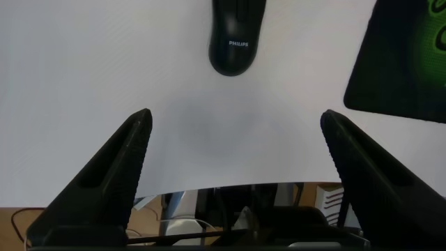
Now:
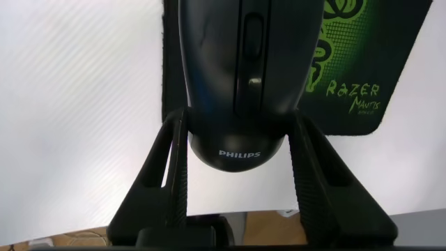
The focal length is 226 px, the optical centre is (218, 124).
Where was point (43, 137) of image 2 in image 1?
[265, 100]
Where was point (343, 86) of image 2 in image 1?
out of view
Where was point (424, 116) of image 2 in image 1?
out of view
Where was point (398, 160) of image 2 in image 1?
out of view
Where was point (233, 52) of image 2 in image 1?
moved
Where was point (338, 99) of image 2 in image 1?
out of view
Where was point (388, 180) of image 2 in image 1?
out of view
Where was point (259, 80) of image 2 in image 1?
moved
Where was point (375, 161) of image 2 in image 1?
out of view
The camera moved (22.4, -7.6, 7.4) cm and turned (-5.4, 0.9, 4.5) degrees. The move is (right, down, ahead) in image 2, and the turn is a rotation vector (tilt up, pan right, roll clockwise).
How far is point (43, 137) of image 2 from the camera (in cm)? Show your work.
In image 1: (265, 100)
Lens distortion: small
With the camera's turn undone = (265, 100) rotated by (5.4, -0.9, -4.5) degrees = (259, 75)
Disparity in x = 259 - 43 = 216 px
Pixels from centre = 259 - 218 = 41 px
Depth = (focal length · move right - pixels from centre · move ahead) / disparity = (226 · 22.4 - 41 · 7.4) / 216 = (5062.4 - 303.4) / 216 = 4759 / 216 = 22.0 cm
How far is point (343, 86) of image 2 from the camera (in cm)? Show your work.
In image 1: out of view, so can't triangulate
Depth ≈ 26.0 cm
